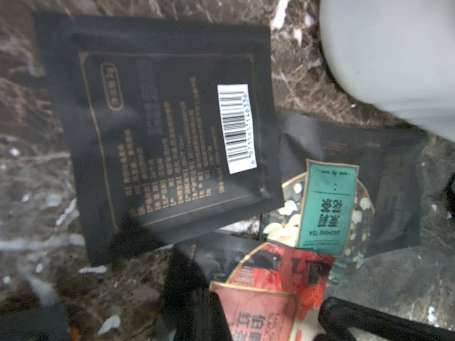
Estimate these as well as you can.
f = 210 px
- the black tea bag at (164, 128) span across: 9 centimeters
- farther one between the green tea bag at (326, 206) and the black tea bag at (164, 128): the green tea bag
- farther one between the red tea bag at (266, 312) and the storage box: the red tea bag
